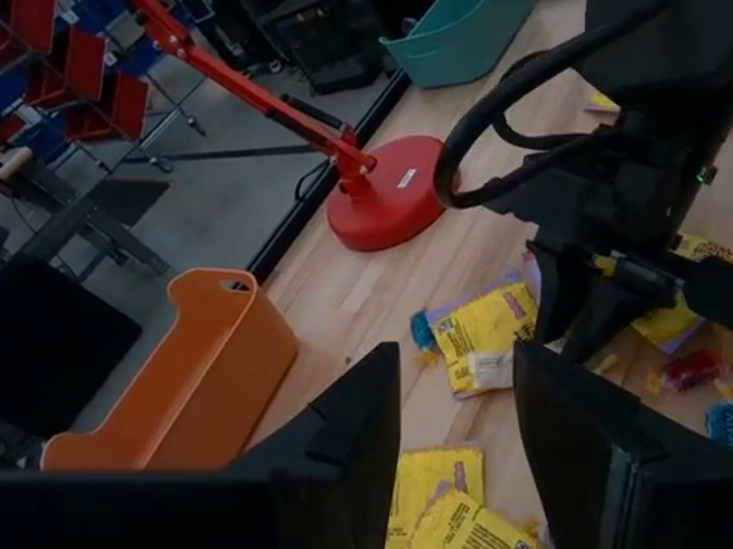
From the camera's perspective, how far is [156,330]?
2.369 m

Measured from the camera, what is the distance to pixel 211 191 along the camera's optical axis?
3.096 metres

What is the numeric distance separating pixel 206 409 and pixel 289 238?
0.820ft

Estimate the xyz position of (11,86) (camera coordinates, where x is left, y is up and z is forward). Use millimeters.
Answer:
(2550, 1360, 3753)

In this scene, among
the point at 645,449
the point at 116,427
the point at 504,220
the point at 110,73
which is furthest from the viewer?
the point at 110,73

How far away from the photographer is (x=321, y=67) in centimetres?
307.8

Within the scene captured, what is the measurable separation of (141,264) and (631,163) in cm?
305.4

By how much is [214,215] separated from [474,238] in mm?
2602

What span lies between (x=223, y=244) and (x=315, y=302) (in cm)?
218.3

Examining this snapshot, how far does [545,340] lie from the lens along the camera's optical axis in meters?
0.302

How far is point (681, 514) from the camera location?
0.047m

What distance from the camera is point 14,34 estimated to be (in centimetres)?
290.2

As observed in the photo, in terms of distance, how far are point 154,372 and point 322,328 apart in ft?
0.545

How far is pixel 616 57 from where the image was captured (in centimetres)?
19.5

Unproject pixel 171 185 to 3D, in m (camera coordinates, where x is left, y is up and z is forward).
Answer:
(1.336, 0.616, 3.520)

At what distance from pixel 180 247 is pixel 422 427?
268.2cm

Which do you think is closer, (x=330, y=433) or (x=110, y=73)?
(x=330, y=433)

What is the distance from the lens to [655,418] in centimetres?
6.5

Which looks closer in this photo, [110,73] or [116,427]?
[116,427]

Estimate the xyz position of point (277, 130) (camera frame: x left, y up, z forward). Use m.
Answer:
(0.557, 0.909, 3.171)

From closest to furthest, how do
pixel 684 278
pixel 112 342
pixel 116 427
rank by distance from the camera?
1. pixel 684 278
2. pixel 116 427
3. pixel 112 342

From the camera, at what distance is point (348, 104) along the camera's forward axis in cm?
286.1

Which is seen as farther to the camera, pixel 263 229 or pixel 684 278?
pixel 263 229
